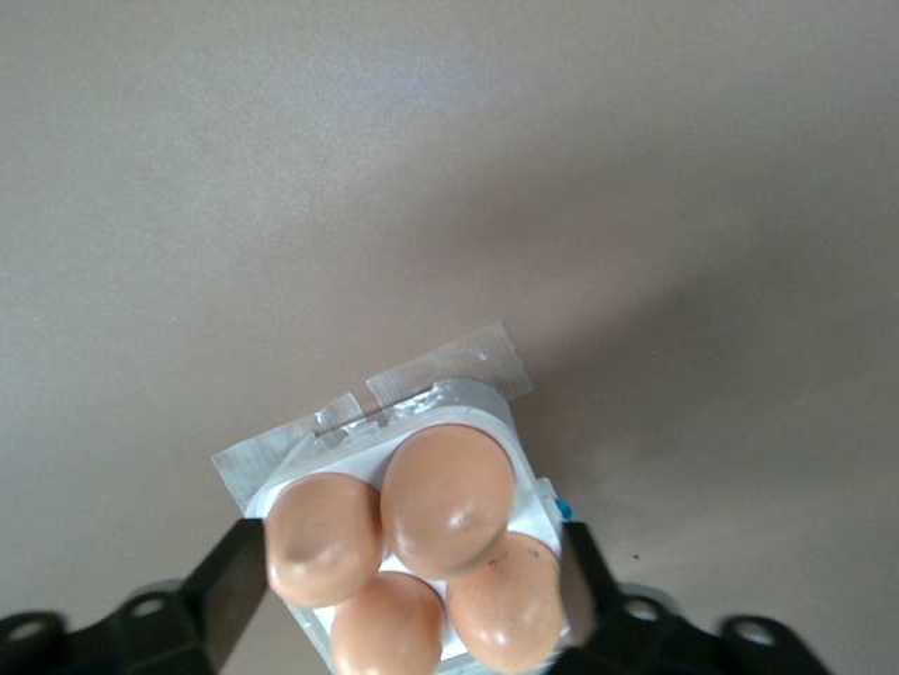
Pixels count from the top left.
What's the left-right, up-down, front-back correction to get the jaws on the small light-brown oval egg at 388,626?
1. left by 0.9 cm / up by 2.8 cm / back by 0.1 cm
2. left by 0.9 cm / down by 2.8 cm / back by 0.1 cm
2. left by 0.9 cm / down by 2.8 cm / back by 0.1 cm

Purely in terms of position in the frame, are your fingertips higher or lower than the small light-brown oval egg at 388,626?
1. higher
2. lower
1. higher

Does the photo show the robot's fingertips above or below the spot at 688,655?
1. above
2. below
1. above

